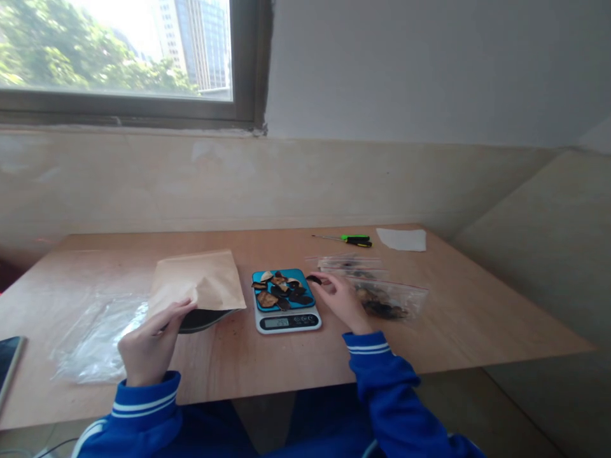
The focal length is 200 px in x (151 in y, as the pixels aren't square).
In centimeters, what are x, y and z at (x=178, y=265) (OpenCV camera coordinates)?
(-28.6, 11.2, 41.3)

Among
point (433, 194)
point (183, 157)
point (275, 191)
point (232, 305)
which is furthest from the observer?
point (433, 194)

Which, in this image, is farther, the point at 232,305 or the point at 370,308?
the point at 370,308

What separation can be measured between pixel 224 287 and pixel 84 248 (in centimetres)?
50.1

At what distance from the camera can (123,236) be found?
1.803 ft

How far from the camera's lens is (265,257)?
1.905ft

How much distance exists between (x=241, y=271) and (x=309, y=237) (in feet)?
0.896

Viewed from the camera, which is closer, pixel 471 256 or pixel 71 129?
pixel 71 129

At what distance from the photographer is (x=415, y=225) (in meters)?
0.850

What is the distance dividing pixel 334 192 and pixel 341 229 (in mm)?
187

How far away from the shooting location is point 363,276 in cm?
53.0

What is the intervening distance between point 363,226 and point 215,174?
55.9 cm

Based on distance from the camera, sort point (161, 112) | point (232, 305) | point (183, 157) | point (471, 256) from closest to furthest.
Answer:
1. point (232, 305)
2. point (161, 112)
3. point (183, 157)
4. point (471, 256)

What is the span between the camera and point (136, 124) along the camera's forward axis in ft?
1.216

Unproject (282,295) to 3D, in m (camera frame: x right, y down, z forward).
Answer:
(-0.051, 0.194, 0.440)

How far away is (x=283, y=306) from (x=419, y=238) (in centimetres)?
58.3

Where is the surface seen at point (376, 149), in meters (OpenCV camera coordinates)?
(0.179, -0.277, 0.584)

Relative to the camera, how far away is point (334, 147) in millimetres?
538

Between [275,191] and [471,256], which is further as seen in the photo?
[471,256]

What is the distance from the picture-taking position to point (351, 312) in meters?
0.362

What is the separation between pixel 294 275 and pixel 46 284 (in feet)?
1.884

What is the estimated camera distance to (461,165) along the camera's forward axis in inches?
27.92

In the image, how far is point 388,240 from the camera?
2.441ft
